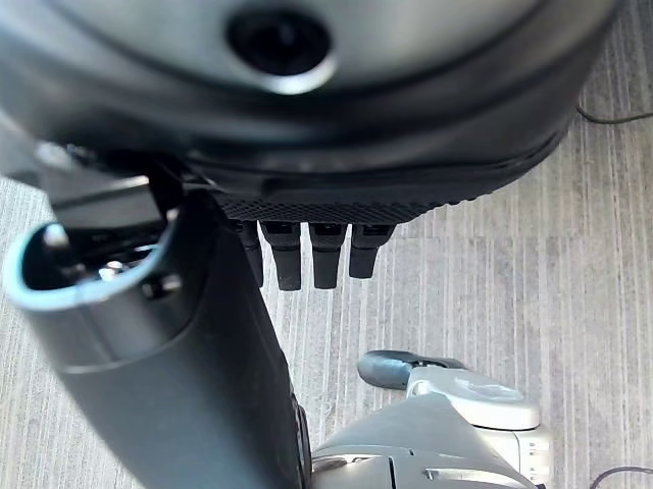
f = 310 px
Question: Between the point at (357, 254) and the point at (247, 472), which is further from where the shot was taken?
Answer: The point at (357, 254)

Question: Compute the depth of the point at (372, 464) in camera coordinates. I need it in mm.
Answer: 162 mm

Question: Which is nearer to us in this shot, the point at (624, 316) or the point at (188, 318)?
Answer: The point at (188, 318)

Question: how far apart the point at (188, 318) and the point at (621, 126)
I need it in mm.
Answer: 824 mm

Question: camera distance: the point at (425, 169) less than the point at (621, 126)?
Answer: Yes

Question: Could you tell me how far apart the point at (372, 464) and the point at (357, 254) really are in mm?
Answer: 111 mm

